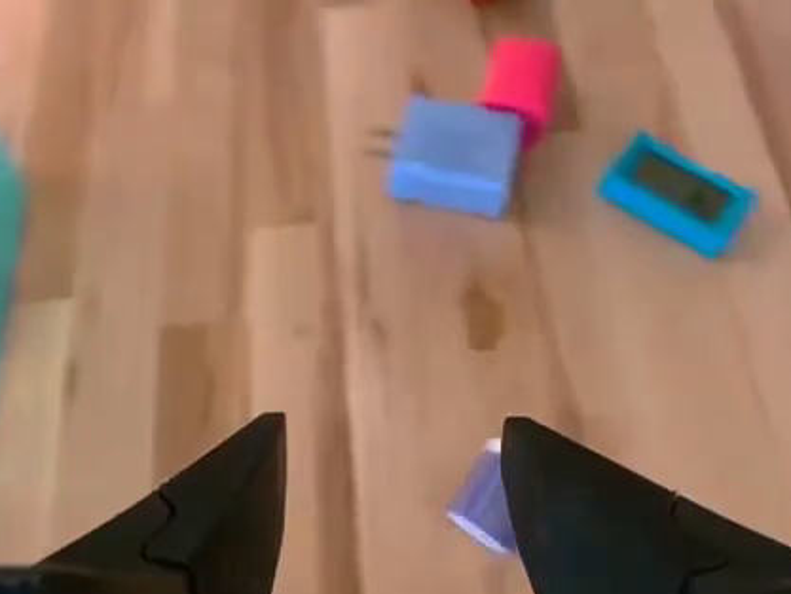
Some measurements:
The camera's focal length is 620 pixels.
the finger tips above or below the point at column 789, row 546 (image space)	above
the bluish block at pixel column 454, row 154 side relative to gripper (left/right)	right
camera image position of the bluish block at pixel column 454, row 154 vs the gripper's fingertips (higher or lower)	higher
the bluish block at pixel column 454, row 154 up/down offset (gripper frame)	up 0.04 m
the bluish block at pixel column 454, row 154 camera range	0.28 m
